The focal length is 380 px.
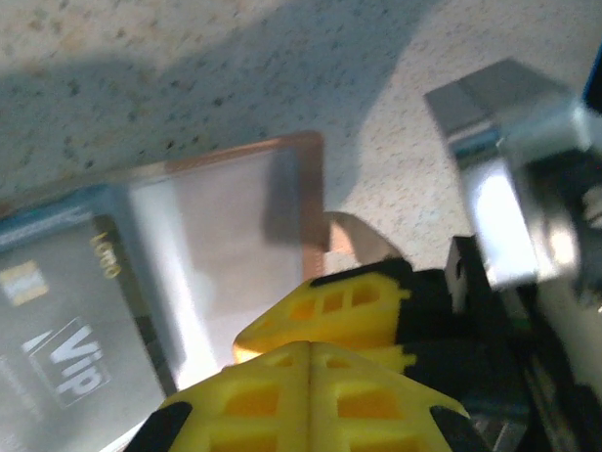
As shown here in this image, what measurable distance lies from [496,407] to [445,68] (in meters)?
0.207

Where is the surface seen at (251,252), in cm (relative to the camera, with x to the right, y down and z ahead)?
(-2.0, 1.1, 15.5)

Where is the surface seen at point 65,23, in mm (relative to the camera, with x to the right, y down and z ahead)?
(-61, -52, 97)

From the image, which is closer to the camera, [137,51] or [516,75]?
[516,75]

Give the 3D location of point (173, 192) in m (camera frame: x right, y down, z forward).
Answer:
(-0.041, -0.011, 0.123)

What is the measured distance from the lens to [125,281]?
119mm

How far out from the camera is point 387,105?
0.205 meters

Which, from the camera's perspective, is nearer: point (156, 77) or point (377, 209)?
point (156, 77)

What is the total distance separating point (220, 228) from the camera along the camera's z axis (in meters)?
0.141

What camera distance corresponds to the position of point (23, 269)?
0.099 metres

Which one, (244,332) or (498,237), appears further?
(244,332)

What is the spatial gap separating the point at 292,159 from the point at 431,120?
12.7cm

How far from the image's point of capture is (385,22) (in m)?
0.180

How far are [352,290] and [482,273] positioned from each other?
1.69 inches

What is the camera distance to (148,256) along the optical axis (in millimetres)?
122

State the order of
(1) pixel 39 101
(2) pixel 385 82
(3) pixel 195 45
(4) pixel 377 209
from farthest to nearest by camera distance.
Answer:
(4) pixel 377 209 > (2) pixel 385 82 > (3) pixel 195 45 > (1) pixel 39 101

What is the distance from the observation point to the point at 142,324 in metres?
0.129

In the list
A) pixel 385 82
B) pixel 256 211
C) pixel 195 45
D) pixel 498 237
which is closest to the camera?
pixel 498 237

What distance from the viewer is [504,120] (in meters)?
0.067

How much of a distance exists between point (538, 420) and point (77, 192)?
0.135 m

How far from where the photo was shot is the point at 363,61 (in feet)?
0.587

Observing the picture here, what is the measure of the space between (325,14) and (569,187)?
12.6 cm

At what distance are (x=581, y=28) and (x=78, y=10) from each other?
0.475 m
